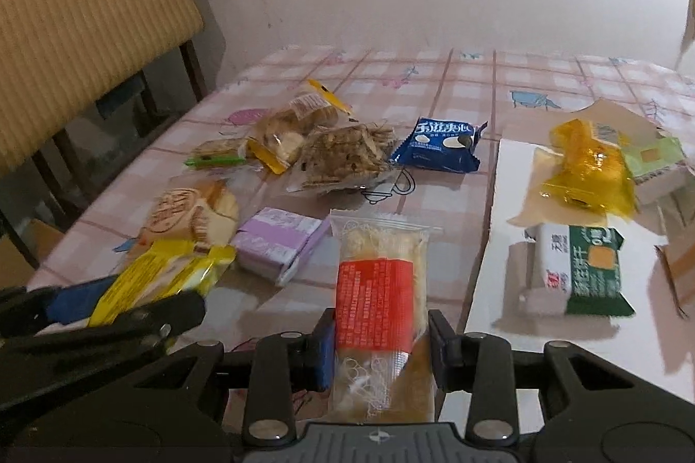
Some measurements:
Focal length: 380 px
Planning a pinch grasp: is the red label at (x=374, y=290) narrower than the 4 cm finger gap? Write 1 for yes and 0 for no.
1
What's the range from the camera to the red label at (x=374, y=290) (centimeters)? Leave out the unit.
13.5
